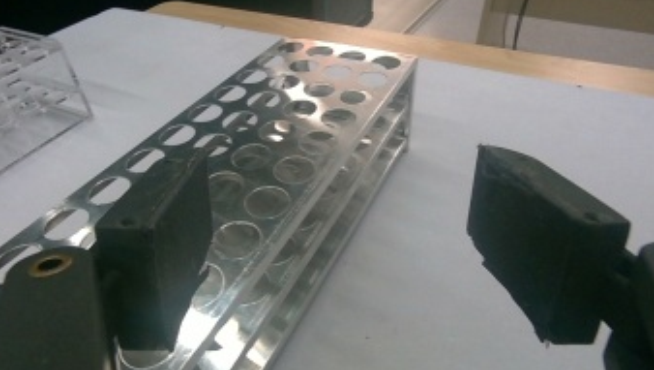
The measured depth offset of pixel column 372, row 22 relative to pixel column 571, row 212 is 2.23 m.
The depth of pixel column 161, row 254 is 0.07 m.
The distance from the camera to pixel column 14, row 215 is 0.28 m.
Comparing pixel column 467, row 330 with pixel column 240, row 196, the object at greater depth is pixel column 467, row 330.
